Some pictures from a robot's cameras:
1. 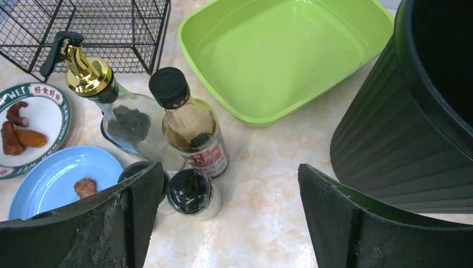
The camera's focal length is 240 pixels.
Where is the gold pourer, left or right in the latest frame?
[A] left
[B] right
A
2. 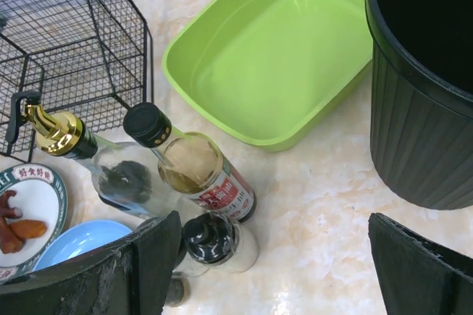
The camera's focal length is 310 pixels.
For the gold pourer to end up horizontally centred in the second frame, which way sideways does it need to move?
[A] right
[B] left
A
